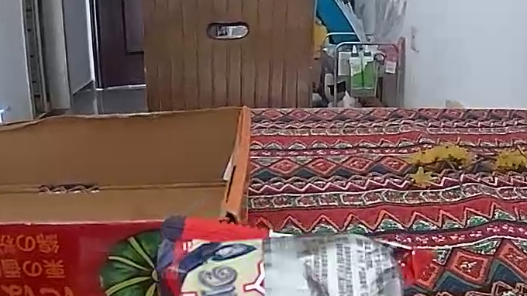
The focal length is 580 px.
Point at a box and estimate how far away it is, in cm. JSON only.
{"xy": [218, 45], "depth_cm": 123.5}
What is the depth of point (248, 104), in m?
1.27
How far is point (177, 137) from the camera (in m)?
0.47
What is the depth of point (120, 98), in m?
4.19
